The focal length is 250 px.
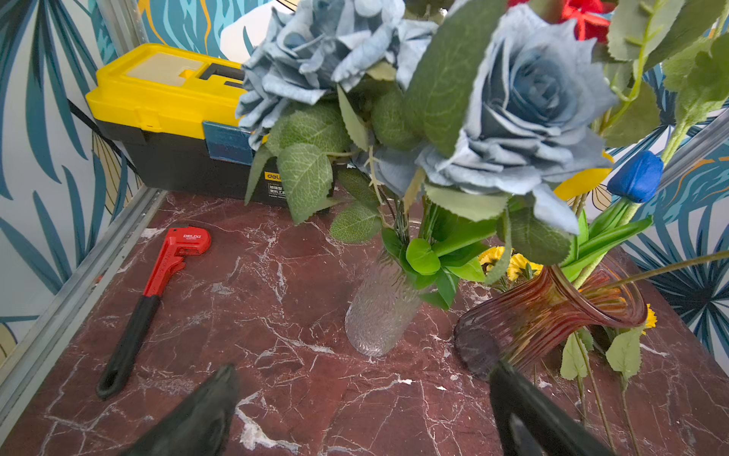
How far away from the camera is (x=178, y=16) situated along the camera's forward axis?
1.371 feet

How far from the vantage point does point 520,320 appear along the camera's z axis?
31.4 cm

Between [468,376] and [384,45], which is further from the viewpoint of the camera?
[468,376]

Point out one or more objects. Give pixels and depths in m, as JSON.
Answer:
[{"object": "black handle", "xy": [131, 342], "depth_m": 0.301}]

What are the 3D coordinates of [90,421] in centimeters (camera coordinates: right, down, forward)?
(-28.3, 18.9, 26.3)

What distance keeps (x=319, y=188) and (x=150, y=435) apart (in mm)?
110

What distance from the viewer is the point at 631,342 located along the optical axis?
441 millimetres

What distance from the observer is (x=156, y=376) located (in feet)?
0.979

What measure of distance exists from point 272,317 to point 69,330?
0.231m

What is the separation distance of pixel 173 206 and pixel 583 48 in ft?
1.796

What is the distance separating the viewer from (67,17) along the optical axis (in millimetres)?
335

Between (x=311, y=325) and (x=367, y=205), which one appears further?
(x=311, y=325)

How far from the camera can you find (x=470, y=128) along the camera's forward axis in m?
0.096

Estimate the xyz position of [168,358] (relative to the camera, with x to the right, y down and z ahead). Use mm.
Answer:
(-239, 150, 311)

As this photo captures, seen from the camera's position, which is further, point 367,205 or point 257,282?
point 257,282

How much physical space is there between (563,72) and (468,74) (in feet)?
0.214

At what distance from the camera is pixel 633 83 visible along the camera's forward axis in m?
0.157

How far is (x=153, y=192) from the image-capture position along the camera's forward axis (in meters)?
0.465
